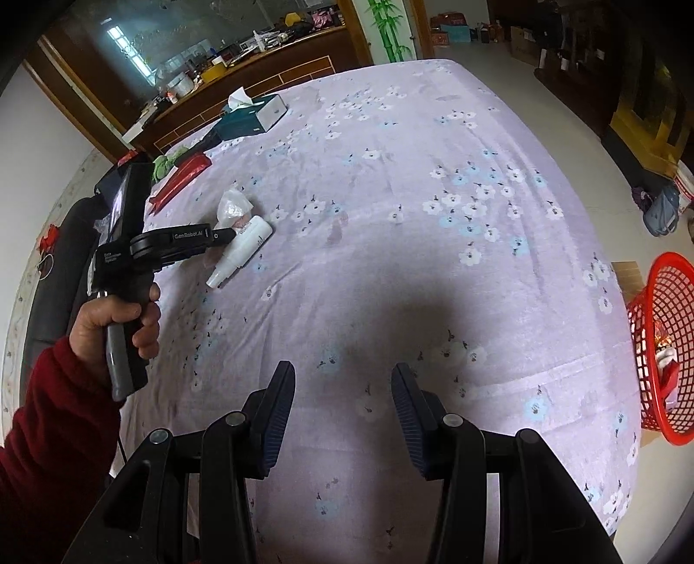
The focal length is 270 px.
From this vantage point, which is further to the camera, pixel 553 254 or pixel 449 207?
pixel 449 207

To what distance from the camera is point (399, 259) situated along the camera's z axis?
0.794 feet

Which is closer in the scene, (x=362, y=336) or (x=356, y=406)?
(x=356, y=406)

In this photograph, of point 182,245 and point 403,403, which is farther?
point 182,245

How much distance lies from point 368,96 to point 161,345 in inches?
21.60

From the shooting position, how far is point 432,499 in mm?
149

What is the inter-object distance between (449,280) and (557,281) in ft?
0.35

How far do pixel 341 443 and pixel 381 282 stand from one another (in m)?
0.14

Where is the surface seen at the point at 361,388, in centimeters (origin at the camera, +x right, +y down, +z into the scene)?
(1.6, 7.1, 20.7)

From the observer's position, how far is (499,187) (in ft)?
0.78

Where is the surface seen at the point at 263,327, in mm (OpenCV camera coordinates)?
(-79, 28, 258)

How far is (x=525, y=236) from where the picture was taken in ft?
0.68

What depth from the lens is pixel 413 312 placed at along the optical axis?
21.8 centimetres

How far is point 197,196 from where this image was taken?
418mm

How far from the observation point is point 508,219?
22.1cm

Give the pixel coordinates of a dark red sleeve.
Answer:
(48, 434)

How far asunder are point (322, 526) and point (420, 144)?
0.43 metres

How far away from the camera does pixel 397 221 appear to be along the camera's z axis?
26.0 cm
